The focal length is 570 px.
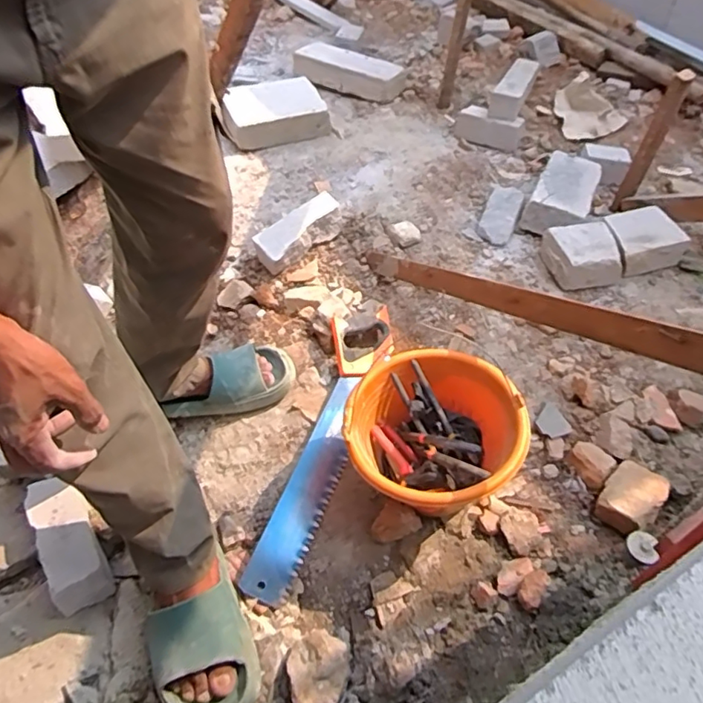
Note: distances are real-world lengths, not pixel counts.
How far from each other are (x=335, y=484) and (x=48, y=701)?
473mm

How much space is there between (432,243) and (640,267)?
445 mm

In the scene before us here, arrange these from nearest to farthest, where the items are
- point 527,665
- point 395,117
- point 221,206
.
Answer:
point 221,206 < point 527,665 < point 395,117

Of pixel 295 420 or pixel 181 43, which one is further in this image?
pixel 295 420

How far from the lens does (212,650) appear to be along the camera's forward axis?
0.704 meters

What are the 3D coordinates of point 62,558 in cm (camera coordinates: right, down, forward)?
(-40.9, 29.4, 81.3)

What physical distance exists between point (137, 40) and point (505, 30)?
6.411 feet

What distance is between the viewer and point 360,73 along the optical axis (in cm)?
169.7

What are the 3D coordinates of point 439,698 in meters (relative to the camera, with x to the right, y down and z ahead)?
(0.112, 0.439, 0.727)

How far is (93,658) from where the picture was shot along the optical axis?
0.780 metres

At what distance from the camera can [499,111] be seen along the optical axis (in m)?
1.590

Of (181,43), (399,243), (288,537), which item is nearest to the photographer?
(181,43)

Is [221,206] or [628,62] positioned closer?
[221,206]

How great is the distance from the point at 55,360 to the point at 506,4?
2.301m

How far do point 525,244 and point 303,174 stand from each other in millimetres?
584

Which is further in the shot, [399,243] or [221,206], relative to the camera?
[399,243]

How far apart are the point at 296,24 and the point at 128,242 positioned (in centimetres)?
172.3

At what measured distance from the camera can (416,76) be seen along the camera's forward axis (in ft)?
5.932

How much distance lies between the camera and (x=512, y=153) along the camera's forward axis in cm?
154.2

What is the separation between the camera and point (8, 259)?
0.466 meters

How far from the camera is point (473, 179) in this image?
4.780ft

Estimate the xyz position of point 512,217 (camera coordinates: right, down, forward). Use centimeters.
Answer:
(37.1, -30.9, 132.2)

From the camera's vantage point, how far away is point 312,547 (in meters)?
0.882
